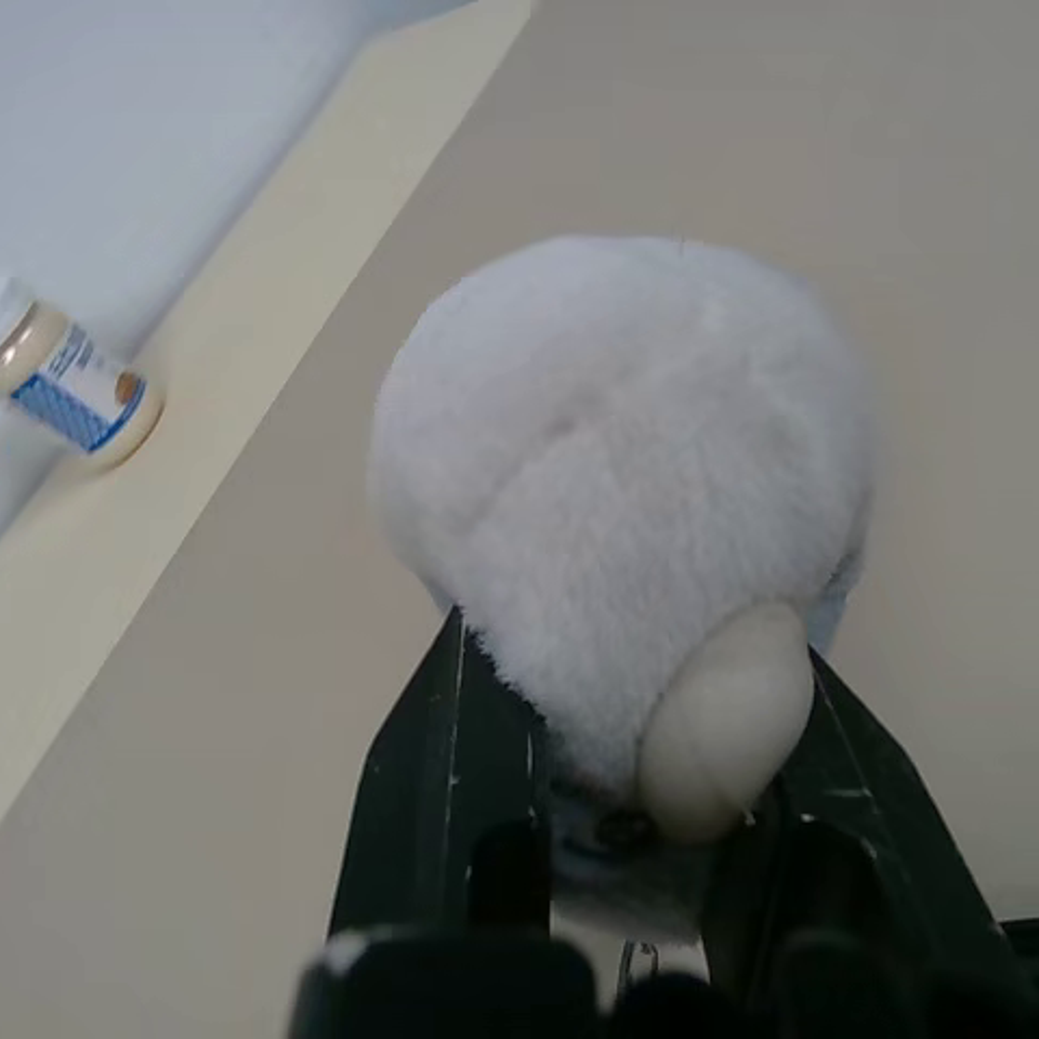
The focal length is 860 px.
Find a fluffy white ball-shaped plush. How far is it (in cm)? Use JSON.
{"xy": [628, 488], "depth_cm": 6.6}
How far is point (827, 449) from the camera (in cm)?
6.8
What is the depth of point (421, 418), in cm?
7.5
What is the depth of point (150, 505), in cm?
44.6
